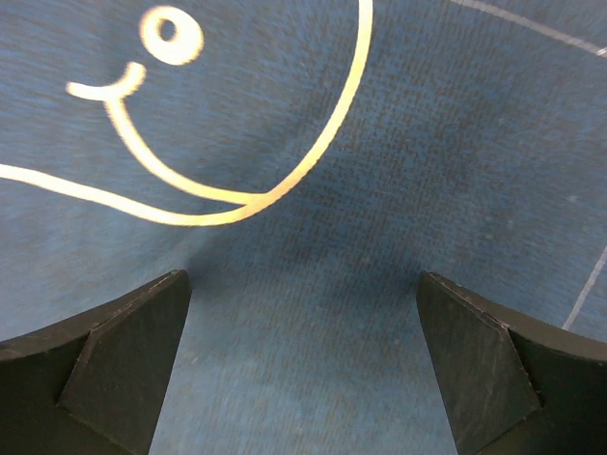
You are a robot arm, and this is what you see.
(1) What distance is point (427, 93) from the camera at? In millimetres, please. Format: JSON
Solution: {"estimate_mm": 131}
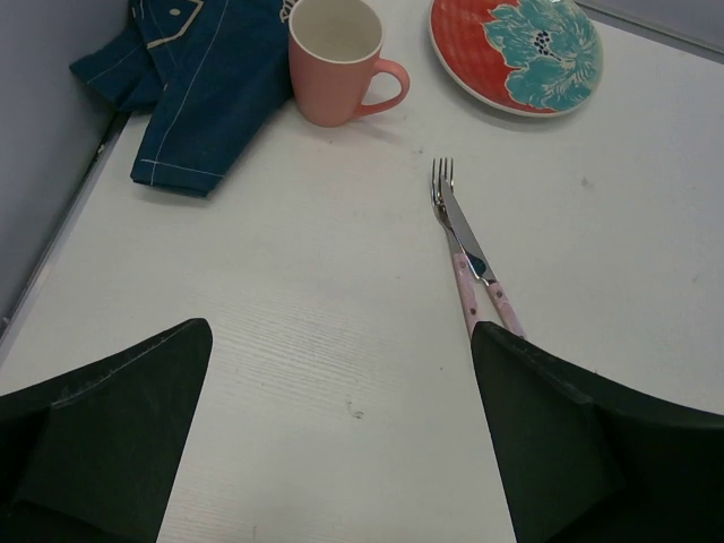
(2) What distance is point (298, 289) from the camera at? In millimetres, please. Format: JSON
Solution: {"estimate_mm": 398}
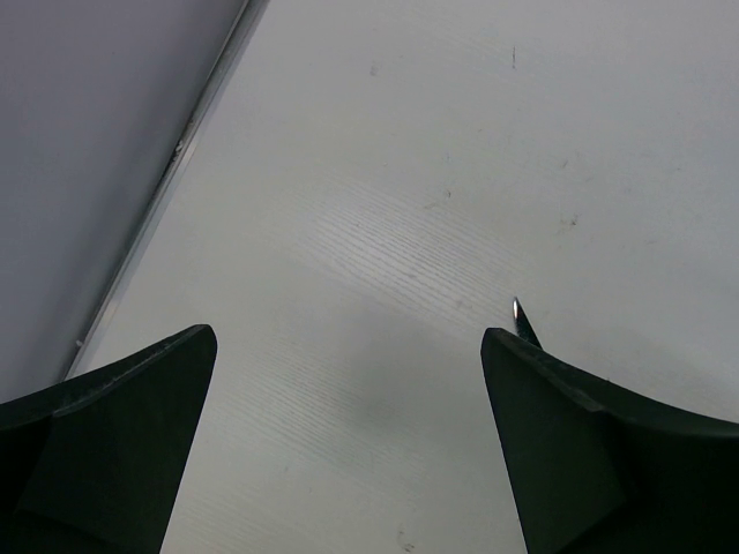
(3) What distance is point (366, 21) from the camera at? In millimetres, please. Format: JSON
Solution: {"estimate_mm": 346}
